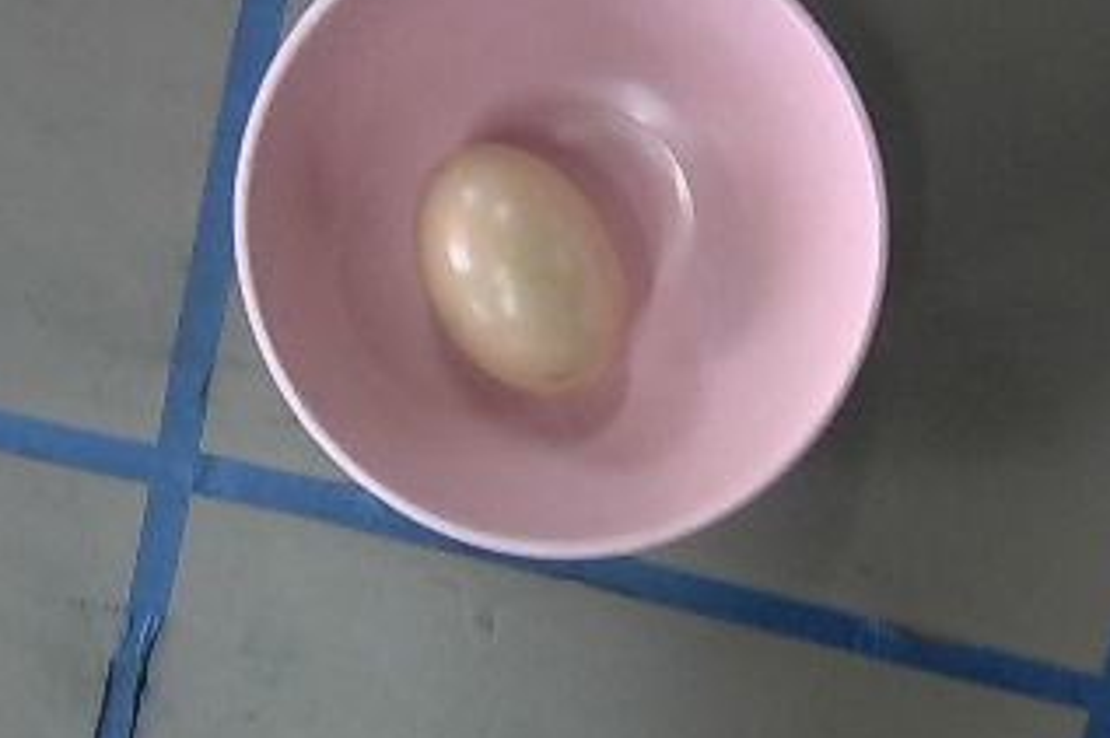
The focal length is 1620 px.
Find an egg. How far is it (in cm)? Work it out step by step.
Location: (512, 246)
Edge pixels: (460, 150), (581, 391)
Size in pixels = √((581 - 460)² + (391 - 150)²) = 270 px
Real size ≈ 6.1 cm
Depth = focal length · real size / size in pixels = 1620 · 6.1 / 270 = 36.6 cm
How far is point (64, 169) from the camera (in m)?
0.388
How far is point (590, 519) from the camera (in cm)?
35.5
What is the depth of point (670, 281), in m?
0.387
